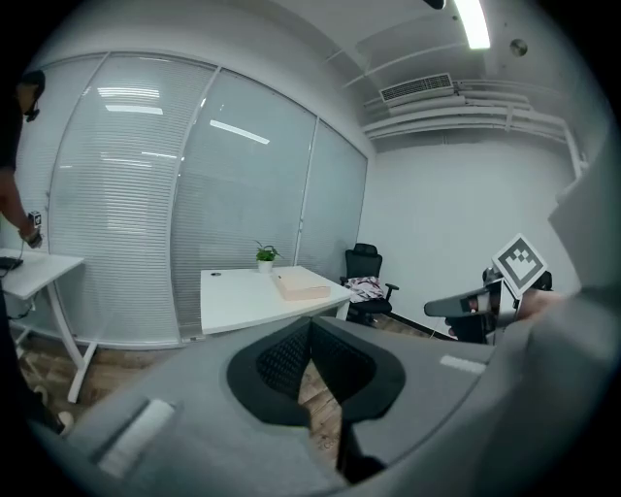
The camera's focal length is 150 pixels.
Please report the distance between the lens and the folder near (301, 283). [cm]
74.2 cm from the camera.
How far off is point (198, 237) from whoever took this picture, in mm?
901 mm from the camera.
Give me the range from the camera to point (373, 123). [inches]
I'd say 66.7 in.
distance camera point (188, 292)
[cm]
90.2 cm from the camera.
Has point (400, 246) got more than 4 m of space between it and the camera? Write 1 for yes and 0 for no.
0
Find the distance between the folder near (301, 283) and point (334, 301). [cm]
Somewhere around 20.0 cm.
